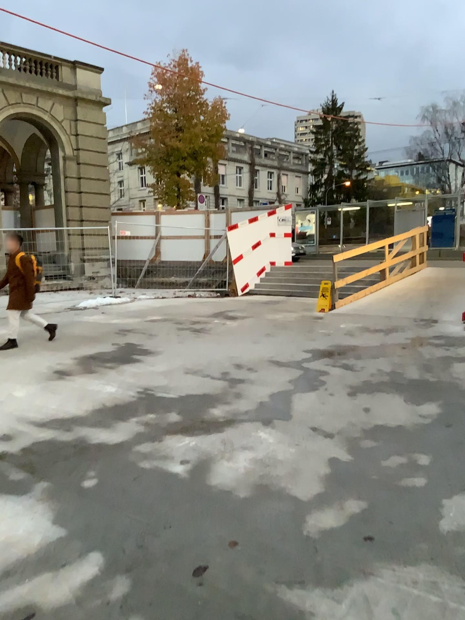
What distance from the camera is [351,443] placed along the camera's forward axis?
142 inches

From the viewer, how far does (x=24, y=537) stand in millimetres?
2602

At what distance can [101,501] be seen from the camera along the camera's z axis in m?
2.92

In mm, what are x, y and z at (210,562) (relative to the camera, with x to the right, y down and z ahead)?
(-95, 1176, 2340)

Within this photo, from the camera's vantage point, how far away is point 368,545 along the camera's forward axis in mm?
2414

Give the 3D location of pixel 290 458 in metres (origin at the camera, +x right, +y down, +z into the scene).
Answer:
(0.39, 1.02, 3.41)

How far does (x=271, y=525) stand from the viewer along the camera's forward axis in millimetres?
2609

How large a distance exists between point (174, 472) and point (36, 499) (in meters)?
0.82

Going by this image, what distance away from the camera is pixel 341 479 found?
3.07 metres

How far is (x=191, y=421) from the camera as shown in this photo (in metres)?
4.18

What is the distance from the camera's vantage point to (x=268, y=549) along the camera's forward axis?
241 centimetres

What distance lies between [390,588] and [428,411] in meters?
2.22

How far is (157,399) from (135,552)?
2364 mm

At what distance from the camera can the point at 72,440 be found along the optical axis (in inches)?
151

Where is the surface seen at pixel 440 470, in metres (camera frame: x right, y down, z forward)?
(1.28, 1.02, 3.14)
